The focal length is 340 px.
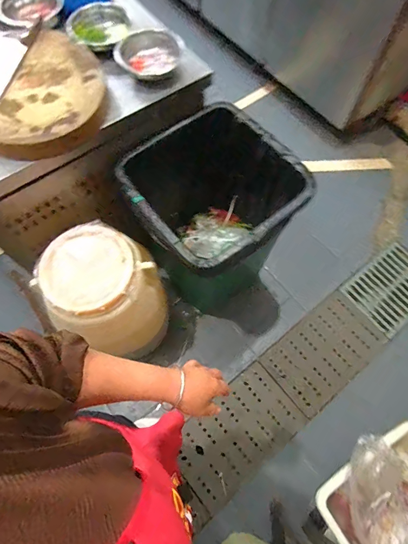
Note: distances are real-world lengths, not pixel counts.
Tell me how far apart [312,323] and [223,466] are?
2.178 ft

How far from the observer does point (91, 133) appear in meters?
0.86

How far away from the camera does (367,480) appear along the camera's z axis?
892 millimetres

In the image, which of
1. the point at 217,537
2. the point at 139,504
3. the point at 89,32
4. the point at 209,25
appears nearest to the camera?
the point at 139,504

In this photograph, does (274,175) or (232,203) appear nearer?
(274,175)

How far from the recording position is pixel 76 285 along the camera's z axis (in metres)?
0.92

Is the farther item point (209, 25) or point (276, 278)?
point (209, 25)

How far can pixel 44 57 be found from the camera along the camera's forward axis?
89.8 centimetres

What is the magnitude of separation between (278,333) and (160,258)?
0.60 meters

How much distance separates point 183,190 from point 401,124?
1.23m

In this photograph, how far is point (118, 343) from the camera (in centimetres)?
99.8

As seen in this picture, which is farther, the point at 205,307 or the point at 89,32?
the point at 205,307

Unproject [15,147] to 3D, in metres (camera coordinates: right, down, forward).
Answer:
(-0.445, -0.294, 0.797)

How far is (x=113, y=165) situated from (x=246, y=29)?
4.960 feet

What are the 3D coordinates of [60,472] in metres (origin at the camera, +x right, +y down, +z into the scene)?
(-0.093, 0.130, 0.219)

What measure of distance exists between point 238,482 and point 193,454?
0.18 metres

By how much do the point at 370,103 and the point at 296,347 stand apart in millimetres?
1271

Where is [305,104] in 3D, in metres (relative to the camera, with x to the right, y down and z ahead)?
(0.584, -0.967, 1.945)

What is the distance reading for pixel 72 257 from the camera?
3.089ft

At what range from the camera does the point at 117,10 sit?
0.98 m

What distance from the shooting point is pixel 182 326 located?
146.8cm

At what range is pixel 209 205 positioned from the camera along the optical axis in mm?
1419

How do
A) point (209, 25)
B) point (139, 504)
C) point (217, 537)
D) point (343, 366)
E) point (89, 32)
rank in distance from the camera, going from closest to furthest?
point (139, 504), point (89, 32), point (217, 537), point (343, 366), point (209, 25)
